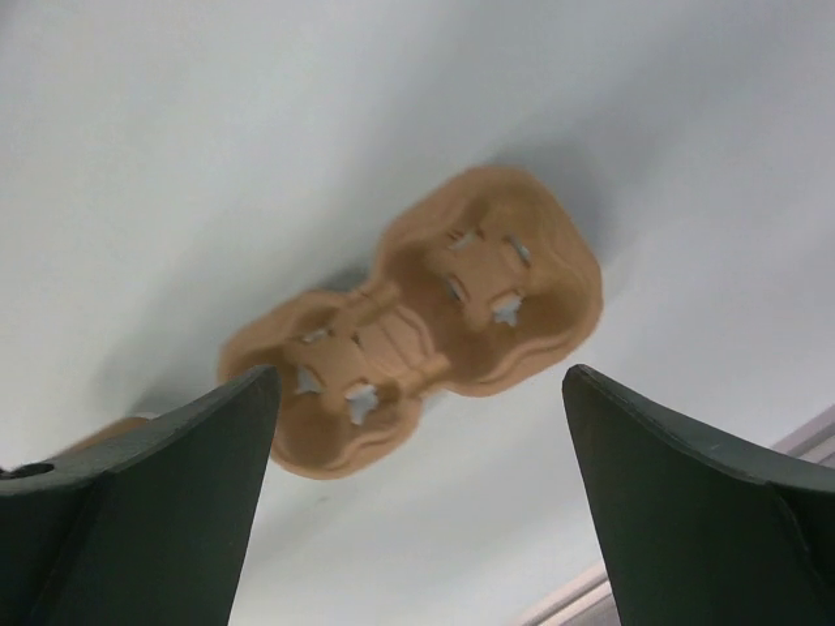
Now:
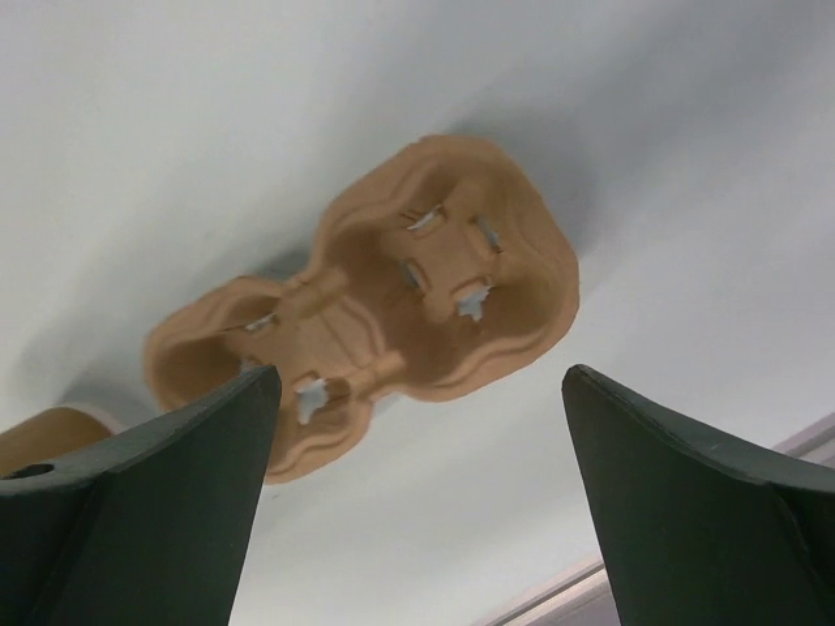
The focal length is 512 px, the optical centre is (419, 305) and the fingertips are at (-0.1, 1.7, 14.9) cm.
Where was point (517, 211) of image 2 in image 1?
[548, 229]
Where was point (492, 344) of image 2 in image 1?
[527, 344]
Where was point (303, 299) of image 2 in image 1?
[360, 309]
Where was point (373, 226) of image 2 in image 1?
[424, 244]
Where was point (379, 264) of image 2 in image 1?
[427, 277]
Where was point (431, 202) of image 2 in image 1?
[469, 225]
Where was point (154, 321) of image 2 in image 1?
[229, 332]
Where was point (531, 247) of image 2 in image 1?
[561, 259]
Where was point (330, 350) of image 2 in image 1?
[386, 353]
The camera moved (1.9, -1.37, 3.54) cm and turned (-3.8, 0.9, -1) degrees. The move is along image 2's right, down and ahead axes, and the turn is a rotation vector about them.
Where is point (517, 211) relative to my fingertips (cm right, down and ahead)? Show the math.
Match in image 1: (548, 229)
Lens distortion: small
Without the rotation = (548, 229) rotated by (3.8, -0.9, 1) degrees = (543, 196)
Disparity in x = 543 - 517 = 26 px
Pixels from centre = 543 - 419 = 124 px
Depth = (focal length × move right - pixels from centre × move ahead) / disparity = (512 × 1.9 - 124 × 3.54) / 26 = (972.8 - 438.96) / 26 = 533.84 / 26 = 20.5 cm
Right of the camera = (x - centre x) × depth / focal length = (517 - 419) × 20.5 / 512 = 3.9 cm
Down from the camera = (y - centre y) × depth / focal length = (211 - 305) × 20.5 / 512 = -3.8 cm
From the fingertips = (right, down, depth) - fingertips = (3.9, -3.8, 20.5) - (-0.1, 1.7, 14.9) = (4.0, -5.5, 5.6) cm
Would the fingertips close on that exact spot? no
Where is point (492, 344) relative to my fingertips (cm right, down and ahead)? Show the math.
Match in image 1: (527, 344)
Lens distortion: small
Without the rotation = (527, 344) rotated by (3.8, -0.9, 1) degrees = (518, 312)
Disparity in y = 312 - 344 = -32 px
Pixels from centre = 312 - 305 = 7 px
Depth = (focal length × move down - pixels from centre × move ahead) / disparity = (512 × (-1.37) - 7 × 3.54) / (-32) = (-701.44 - 24.78) / (-32) = -726.22 / (-32) = 22.7 cm
Right of the camera = (x - centre x) × depth / focal length = (492 - 419) × 22.7 / 512 = 3.2 cm
Down from the camera = (y - centre y) × depth / focal length = (344 - 305) × 22.7 / 512 = 1.7 cm
From the fingertips = (right, down, depth) - fingertips = (3.2, 1.7, 22.7) - (-0.1, 1.7, 14.9) = (3.3, 0.0, 7.8) cm
Would the fingertips close on that exact spot? no
